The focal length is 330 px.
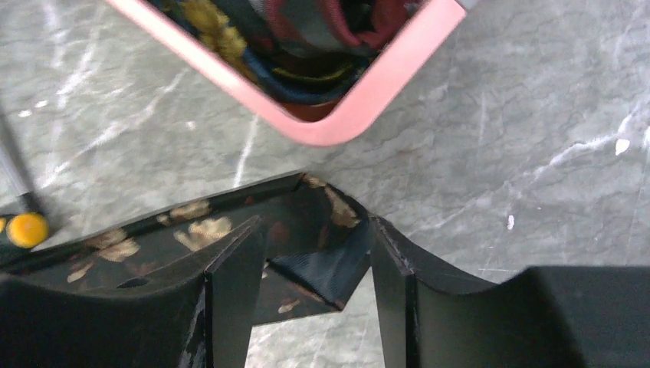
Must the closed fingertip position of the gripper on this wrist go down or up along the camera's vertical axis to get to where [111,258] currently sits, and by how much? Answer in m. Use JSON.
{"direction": "down", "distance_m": 0.021}

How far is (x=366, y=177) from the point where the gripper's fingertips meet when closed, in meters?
0.050

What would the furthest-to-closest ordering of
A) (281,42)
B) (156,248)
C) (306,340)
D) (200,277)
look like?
(306,340)
(156,248)
(281,42)
(200,277)

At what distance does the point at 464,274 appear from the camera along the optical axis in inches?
3.21

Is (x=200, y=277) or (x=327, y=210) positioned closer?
(x=200, y=277)

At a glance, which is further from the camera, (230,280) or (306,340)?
(306,340)

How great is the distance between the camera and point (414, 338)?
72mm

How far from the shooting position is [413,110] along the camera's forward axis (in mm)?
184

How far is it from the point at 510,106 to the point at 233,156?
0.157 m

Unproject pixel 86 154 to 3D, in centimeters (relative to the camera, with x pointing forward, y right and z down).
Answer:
(18.6, -13.8, -1.6)

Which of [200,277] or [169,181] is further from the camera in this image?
[169,181]

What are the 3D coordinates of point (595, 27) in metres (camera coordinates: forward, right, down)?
(0.181, 0.145, -0.085)

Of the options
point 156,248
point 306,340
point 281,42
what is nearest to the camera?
point 281,42

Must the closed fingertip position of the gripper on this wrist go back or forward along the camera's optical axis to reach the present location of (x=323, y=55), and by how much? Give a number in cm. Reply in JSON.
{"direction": "back", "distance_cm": 2.6}

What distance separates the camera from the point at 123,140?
185mm

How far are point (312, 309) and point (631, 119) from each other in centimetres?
20.7

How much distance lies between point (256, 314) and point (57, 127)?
154 mm

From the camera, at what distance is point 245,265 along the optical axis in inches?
4.49

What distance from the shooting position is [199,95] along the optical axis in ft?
0.602

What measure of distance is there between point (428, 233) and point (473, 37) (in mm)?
111

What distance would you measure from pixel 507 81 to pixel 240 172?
15.7cm

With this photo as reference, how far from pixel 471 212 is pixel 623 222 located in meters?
0.088

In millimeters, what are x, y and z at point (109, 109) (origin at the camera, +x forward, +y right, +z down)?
(184, -124, -41)

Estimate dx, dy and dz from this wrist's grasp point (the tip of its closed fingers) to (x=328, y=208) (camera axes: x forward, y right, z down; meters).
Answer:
(0.029, 0.004, -0.005)

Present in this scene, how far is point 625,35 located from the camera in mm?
181

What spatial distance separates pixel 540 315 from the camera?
35 millimetres

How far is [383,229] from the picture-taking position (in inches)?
4.76
